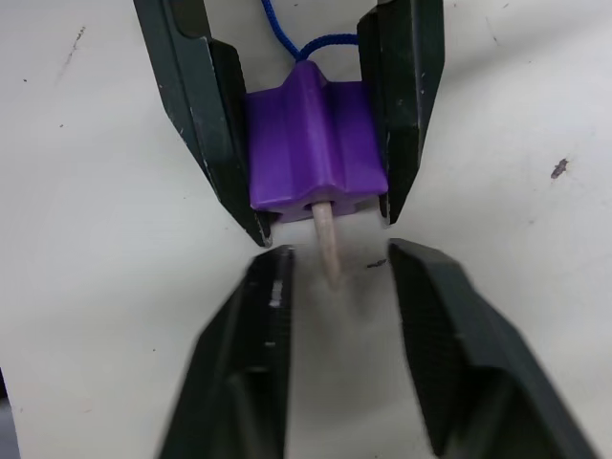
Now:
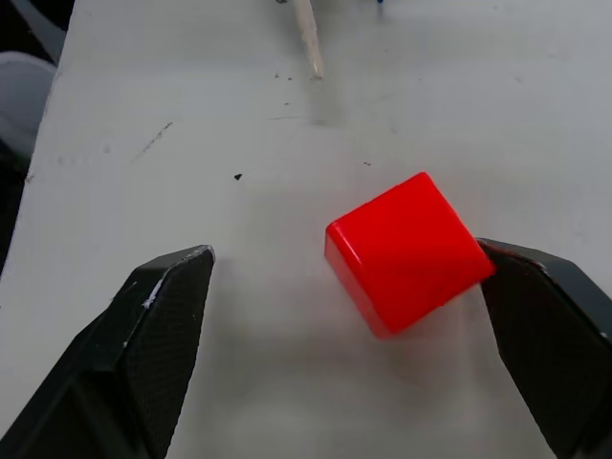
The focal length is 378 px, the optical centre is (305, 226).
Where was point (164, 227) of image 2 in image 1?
[121, 129]
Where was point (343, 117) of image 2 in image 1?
out of view
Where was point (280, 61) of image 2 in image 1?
out of view
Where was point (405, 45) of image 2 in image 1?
out of view
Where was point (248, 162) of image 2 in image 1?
hidden
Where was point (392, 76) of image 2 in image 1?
out of view
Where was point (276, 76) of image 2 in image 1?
out of view
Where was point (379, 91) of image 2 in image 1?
out of view
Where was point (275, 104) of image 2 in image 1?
out of view
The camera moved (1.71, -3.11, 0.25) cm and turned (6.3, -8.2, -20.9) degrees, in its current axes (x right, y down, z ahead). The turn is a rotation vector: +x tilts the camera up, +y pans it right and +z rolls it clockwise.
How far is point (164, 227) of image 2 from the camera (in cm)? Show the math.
Same point in image 1: (121, 129)
Lens distortion: small
Corrected for the turn = (121, 129) rotated by (-6.3, 8.2, 20.9) degrees = (222, 130)
Shift in y = 130 − 227 = -97 px
Pixels from centre = 130 − 226 = -96 px
Depth = (focal length × move down − pixels from centre × move ahead) / shift = (378 × (-3.11) − (-96) × 0.25) / (-97) = (-1175.58 − (-24)) / (-97) = -1151.58 / (-97) = 11.9 cm
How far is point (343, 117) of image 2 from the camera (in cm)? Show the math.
Same point in image 1: out of view, so can't triangulate
Estimated depth ≈ 12.8 cm
